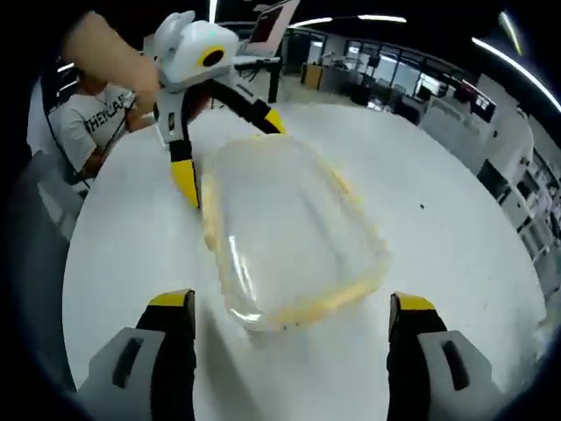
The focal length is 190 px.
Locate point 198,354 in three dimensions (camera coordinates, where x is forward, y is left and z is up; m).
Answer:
(0.107, 0.073, -0.116)

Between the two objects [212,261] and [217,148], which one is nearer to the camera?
[212,261]

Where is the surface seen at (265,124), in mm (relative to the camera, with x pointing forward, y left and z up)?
(214, 27, 113)

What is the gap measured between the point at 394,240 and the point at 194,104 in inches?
12.01

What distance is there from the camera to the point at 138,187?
225 millimetres

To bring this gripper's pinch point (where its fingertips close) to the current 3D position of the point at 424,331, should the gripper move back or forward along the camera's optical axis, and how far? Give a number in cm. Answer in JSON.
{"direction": "back", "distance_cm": 7.6}

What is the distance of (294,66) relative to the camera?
13.848ft

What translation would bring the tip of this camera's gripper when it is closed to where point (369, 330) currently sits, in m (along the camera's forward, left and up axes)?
(0.007, -0.065, -0.052)

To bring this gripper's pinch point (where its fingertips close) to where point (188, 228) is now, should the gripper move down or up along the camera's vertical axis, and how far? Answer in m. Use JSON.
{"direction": "up", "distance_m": 0.039}

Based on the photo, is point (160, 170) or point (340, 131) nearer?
point (160, 170)

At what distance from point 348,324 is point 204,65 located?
276 mm

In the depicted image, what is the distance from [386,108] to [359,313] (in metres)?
5.216

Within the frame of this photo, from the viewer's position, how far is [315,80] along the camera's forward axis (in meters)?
4.057

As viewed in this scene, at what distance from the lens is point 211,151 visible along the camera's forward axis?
0.300 meters

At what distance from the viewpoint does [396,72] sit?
3.017 meters

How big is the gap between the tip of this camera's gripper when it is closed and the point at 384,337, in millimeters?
101

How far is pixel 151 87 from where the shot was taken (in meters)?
0.131

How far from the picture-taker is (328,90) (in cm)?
416.9

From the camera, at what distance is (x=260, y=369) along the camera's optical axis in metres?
0.108

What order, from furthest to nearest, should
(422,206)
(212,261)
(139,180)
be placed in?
(422,206), (139,180), (212,261)

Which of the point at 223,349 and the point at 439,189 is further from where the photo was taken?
the point at 439,189

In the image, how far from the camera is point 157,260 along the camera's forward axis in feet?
0.518

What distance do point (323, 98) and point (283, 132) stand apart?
14.341 ft

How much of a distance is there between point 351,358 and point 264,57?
26.35 inches

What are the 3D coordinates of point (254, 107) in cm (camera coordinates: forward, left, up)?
(19.8, 3.9, 13.0)

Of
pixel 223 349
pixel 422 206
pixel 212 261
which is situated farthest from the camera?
pixel 422 206

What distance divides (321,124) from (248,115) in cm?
28.3
